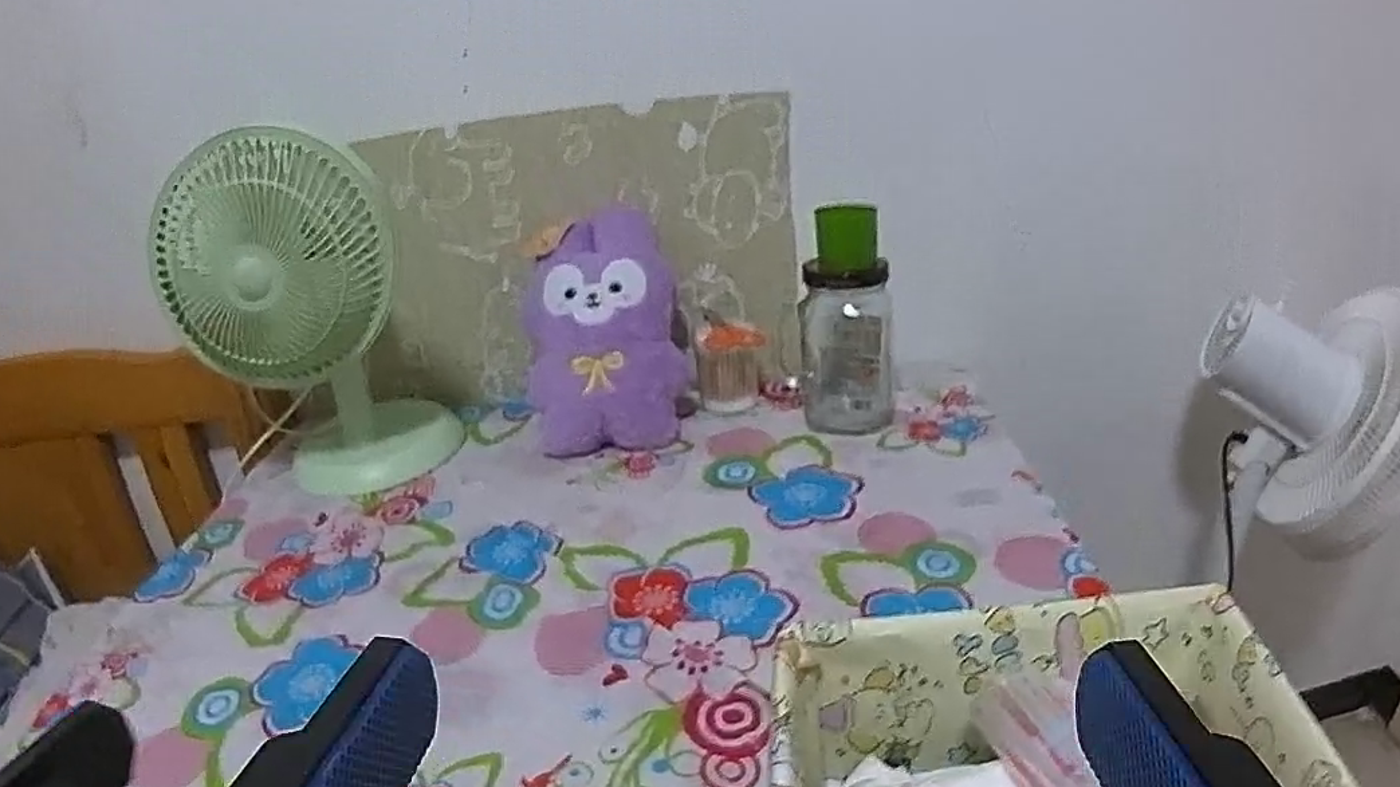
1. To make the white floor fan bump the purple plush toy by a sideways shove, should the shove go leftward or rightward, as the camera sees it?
leftward
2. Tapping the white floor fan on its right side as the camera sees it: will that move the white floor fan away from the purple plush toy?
no
